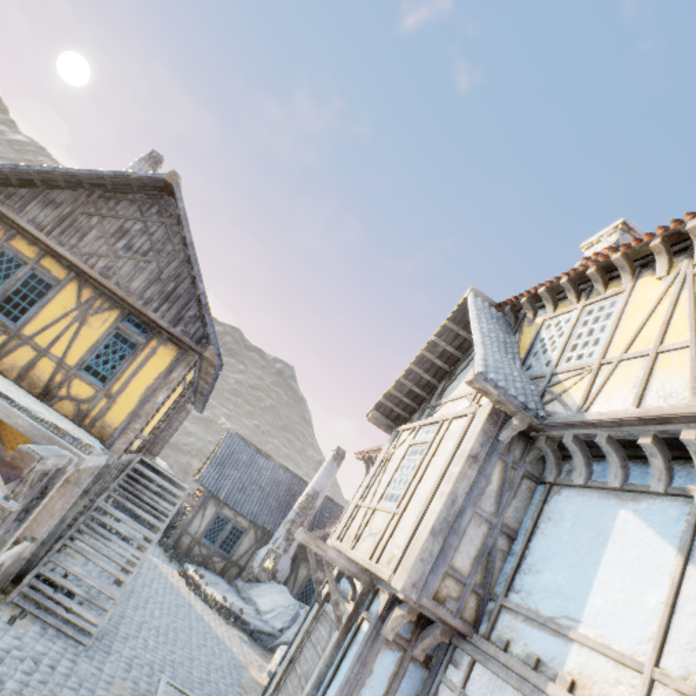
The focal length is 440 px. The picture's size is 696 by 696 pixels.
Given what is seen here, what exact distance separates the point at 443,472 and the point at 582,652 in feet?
8.72

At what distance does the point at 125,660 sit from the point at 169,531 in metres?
13.6

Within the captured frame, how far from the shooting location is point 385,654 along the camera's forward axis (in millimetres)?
6013

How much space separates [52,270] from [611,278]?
11.3 metres

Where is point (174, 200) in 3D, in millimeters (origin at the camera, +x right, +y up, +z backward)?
(-4356, 3656, -10776)

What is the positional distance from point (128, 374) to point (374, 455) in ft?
24.4

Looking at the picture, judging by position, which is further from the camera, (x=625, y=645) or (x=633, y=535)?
(x=633, y=535)

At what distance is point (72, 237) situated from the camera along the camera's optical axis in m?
9.79

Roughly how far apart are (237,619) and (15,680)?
10.6m

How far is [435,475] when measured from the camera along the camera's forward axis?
7049mm

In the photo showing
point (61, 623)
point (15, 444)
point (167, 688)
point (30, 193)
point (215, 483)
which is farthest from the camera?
point (215, 483)

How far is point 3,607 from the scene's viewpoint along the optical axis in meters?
7.39

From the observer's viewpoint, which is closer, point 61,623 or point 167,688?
point 167,688

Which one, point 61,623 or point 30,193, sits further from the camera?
point 30,193

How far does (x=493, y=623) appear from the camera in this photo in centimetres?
569

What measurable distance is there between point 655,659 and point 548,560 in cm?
166

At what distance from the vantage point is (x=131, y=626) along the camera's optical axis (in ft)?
32.5

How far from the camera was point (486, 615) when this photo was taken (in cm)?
590

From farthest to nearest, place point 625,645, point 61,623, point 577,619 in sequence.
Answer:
point 61,623, point 577,619, point 625,645

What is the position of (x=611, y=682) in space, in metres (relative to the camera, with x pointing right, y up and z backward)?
(2.46, -3.16, -4.23)

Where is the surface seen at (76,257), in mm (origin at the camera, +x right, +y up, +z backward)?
(-6229, 2044, -9724)

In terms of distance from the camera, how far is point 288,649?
820 centimetres

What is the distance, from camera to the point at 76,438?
7388 mm
